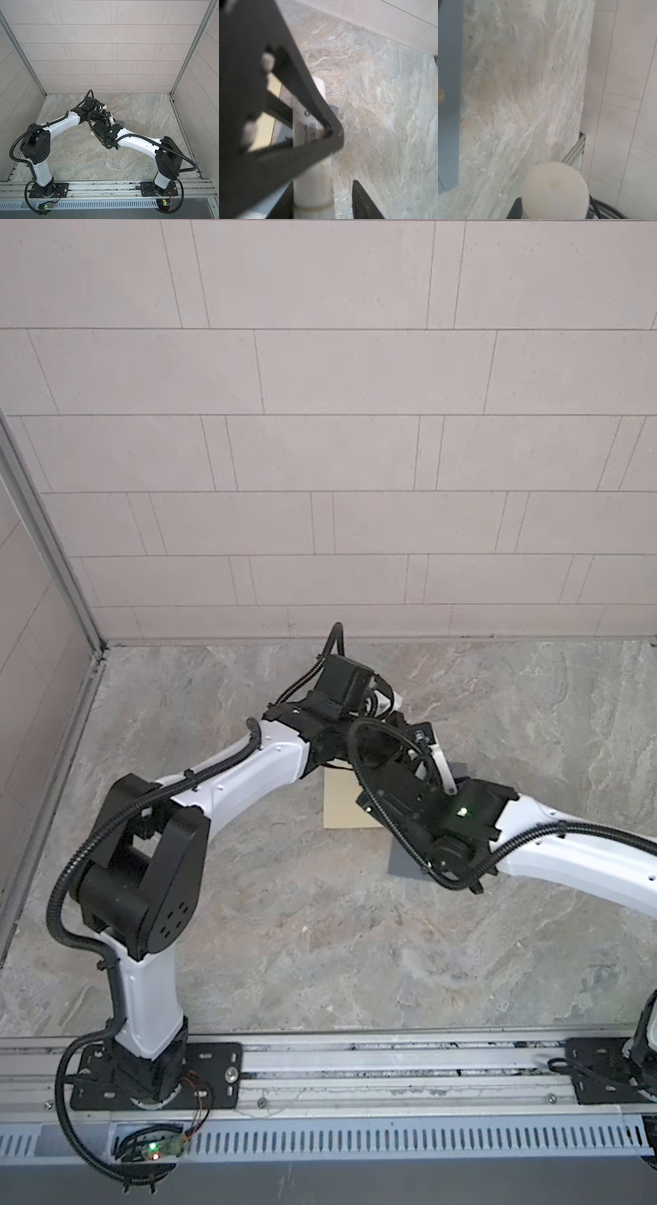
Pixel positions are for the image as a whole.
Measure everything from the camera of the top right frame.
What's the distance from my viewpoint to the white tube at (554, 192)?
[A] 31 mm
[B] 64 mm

[B] 64 mm

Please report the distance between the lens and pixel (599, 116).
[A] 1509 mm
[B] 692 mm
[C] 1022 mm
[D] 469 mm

[B] 692 mm

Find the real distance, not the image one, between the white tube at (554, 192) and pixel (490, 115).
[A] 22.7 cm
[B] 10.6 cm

[A] 22.7 cm

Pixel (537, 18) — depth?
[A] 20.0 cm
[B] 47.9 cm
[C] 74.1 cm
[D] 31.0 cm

[D] 31.0 cm

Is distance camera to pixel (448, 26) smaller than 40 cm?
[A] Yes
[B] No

[A] Yes

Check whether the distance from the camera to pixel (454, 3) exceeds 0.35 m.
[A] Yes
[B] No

[B] No

